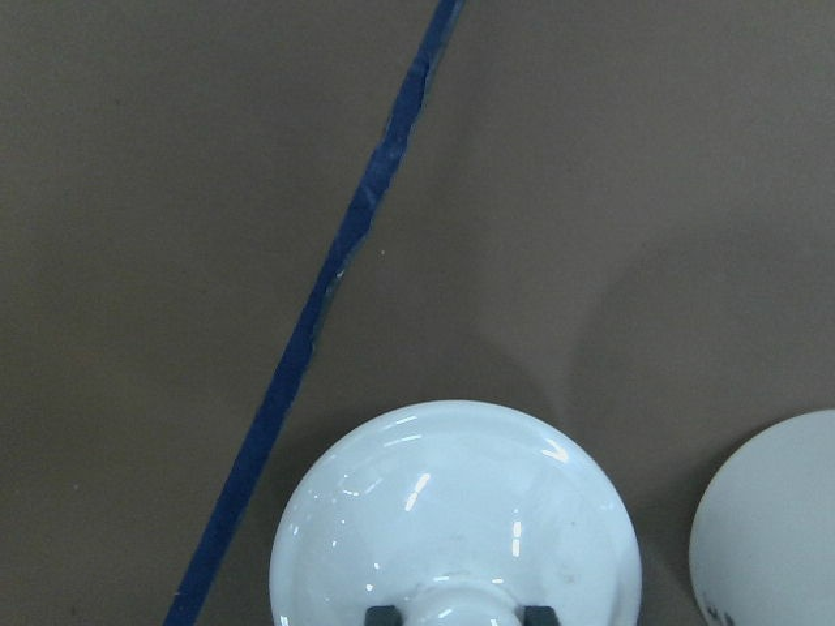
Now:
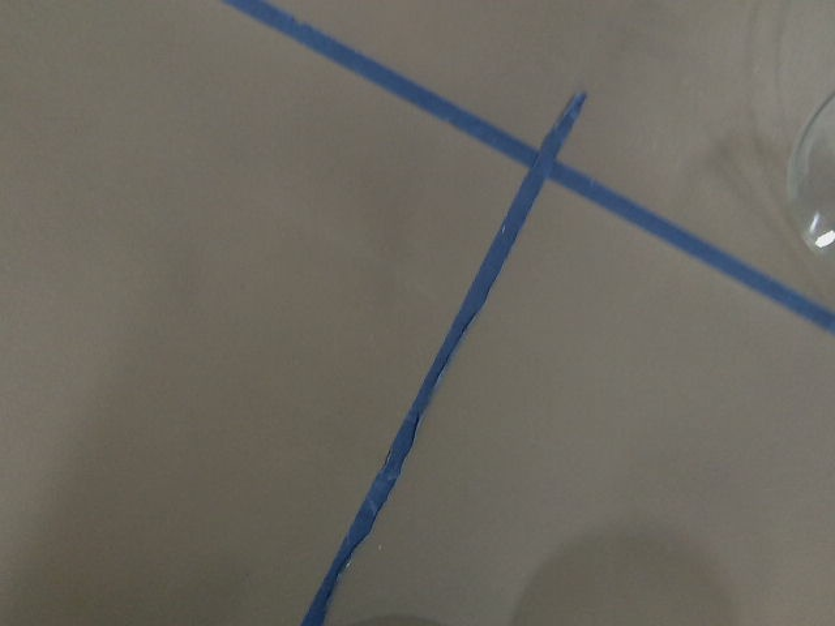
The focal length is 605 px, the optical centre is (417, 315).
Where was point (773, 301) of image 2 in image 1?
out of view
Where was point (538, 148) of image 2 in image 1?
out of view
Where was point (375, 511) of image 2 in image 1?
[373, 203]
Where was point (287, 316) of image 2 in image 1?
out of view
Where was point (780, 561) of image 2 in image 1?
out of view
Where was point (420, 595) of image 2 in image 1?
[440, 317]
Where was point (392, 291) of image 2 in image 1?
out of view
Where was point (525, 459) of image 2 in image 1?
[584, 125]
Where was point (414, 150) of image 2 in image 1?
out of view
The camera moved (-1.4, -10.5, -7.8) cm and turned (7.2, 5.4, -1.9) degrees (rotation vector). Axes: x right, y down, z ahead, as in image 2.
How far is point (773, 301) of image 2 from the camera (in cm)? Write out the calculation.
In image 1: out of view, so can't triangulate
Depth by eye ≈ 30.4 cm
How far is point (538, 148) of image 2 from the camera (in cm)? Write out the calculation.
In image 1: out of view, so can't triangulate
Depth by eye ≈ 29.5 cm
